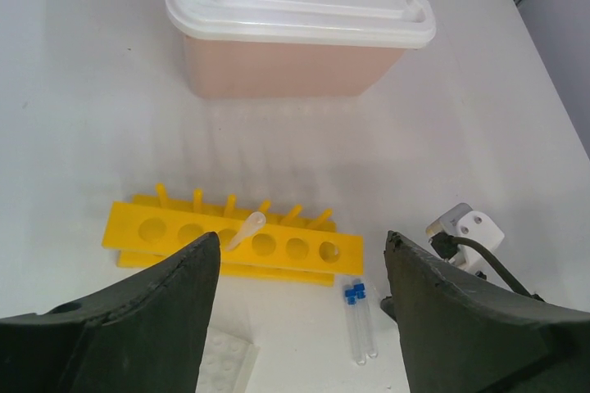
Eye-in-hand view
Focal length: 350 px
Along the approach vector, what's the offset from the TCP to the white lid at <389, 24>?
300 millimetres or so.
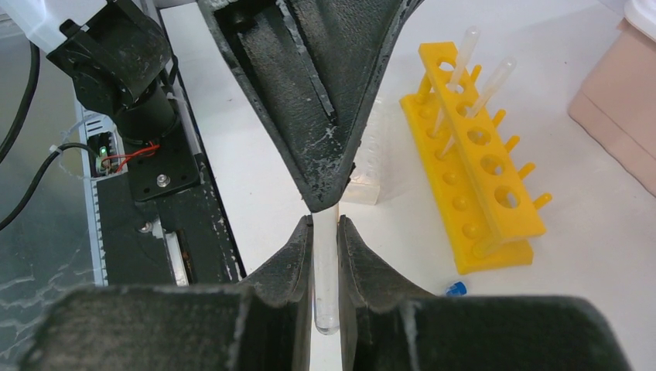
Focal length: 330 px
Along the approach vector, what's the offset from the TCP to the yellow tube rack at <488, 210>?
73 millimetres or so.
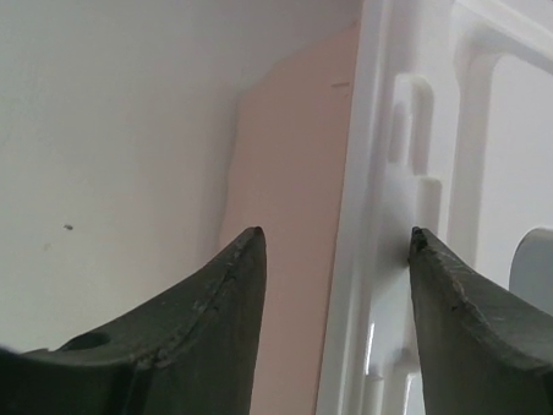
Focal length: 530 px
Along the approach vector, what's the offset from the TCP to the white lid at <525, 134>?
40 millimetres or so.
